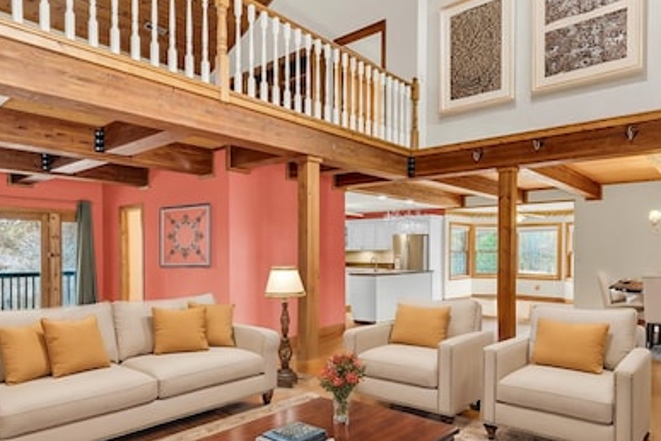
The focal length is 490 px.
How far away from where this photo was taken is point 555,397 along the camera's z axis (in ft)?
9.37

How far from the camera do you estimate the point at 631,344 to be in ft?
10.5

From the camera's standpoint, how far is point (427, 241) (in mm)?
11320

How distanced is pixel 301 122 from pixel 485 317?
19.8 ft

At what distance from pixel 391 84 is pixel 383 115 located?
400 millimetres

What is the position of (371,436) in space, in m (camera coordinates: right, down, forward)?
(0.20, 1.03, 2.24)

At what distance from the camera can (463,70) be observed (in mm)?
5626

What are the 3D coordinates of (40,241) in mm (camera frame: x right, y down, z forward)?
(-4577, 366, 7855)

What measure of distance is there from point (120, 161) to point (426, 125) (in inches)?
137

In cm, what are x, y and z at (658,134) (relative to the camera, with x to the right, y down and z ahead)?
(290, -75, 427)

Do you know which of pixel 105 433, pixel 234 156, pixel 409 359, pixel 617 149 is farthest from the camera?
pixel 234 156

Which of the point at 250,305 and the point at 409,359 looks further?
the point at 250,305

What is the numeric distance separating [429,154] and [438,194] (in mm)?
3486

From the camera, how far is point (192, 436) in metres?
3.24

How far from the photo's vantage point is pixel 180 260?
21.0 ft

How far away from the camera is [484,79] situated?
544 centimetres

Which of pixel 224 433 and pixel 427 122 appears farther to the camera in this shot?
pixel 427 122

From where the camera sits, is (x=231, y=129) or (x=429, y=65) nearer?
(x=231, y=129)

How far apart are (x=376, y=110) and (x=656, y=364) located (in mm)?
4210

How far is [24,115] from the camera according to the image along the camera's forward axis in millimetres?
4649

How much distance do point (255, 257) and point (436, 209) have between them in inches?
240

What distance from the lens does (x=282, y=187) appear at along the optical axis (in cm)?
635

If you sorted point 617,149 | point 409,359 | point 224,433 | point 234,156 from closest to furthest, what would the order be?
point 224,433, point 409,359, point 617,149, point 234,156
